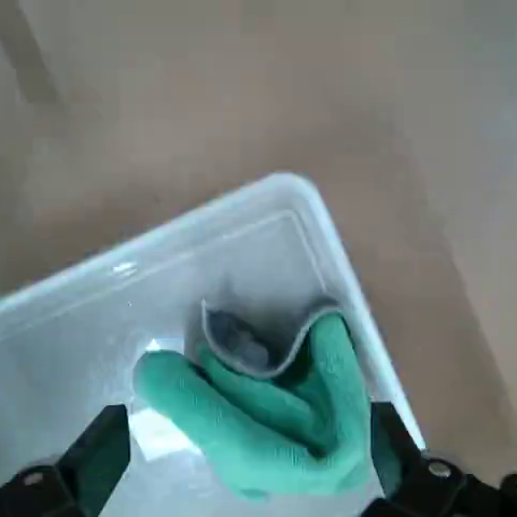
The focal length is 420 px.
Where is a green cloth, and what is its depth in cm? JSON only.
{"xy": [290, 433], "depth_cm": 20.5}
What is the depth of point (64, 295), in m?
0.258
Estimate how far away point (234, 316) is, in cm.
26.3
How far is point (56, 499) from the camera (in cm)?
8.6
